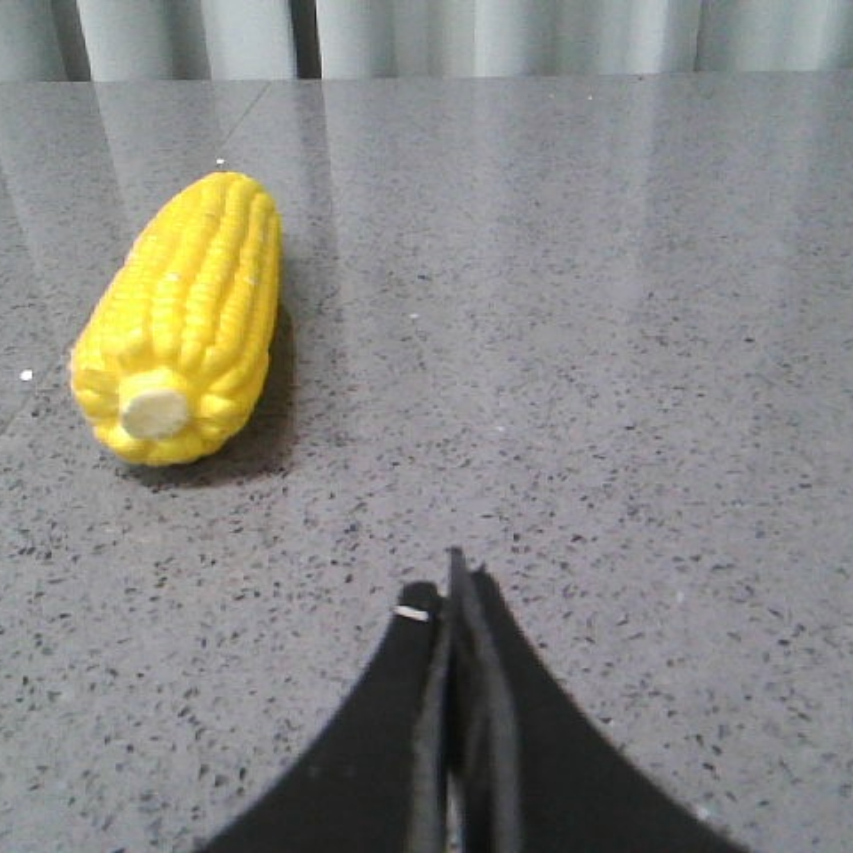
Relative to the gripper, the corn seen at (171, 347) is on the left.
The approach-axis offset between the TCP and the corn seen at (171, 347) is 11.2 cm.
